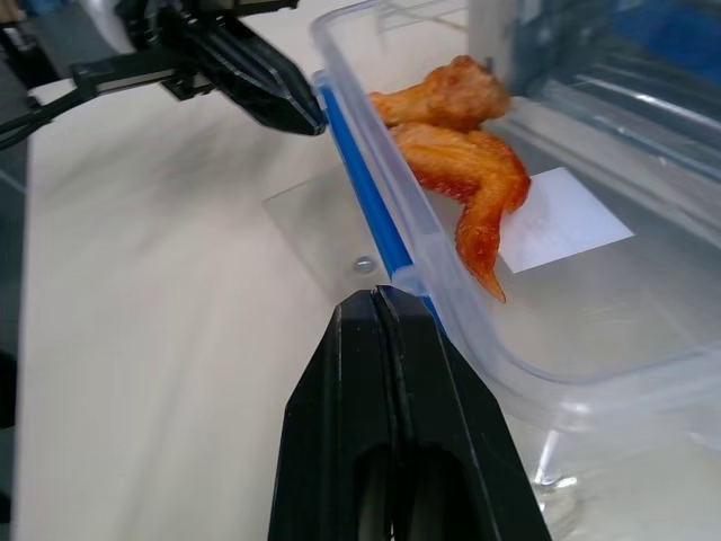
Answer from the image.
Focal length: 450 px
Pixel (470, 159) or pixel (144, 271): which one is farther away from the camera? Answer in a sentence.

Pixel (144, 271) is deeper.

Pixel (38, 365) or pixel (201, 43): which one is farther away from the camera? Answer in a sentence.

Pixel (38, 365) is deeper.

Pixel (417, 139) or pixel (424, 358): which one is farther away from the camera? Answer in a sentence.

Pixel (417, 139) is deeper.

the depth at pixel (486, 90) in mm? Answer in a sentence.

It's about 214 mm away.

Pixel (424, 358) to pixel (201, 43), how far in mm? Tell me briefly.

179 mm

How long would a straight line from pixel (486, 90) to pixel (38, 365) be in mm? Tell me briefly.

262 mm or so.

